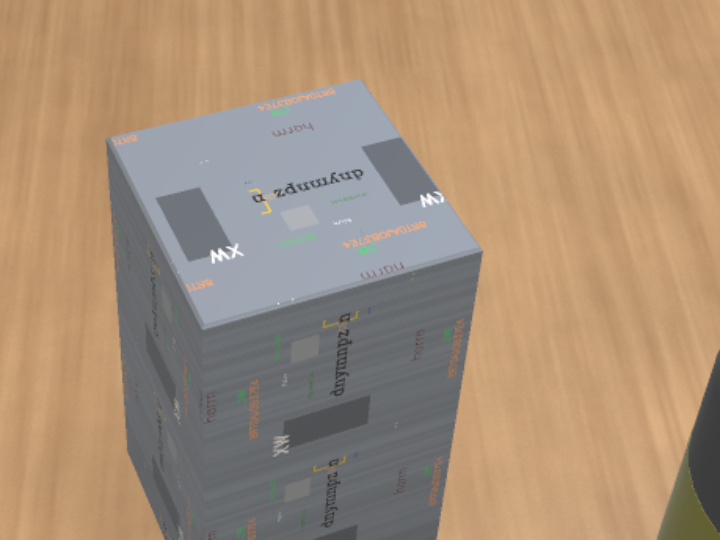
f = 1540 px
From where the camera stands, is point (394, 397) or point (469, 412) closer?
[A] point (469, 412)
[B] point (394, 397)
B
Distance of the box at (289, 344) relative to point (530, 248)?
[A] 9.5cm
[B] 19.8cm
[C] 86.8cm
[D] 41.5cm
B
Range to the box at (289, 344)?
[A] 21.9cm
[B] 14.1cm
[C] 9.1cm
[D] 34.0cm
D
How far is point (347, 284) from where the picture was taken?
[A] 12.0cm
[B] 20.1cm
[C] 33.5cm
C
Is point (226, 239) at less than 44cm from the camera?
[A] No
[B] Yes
B
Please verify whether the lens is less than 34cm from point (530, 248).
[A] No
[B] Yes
A
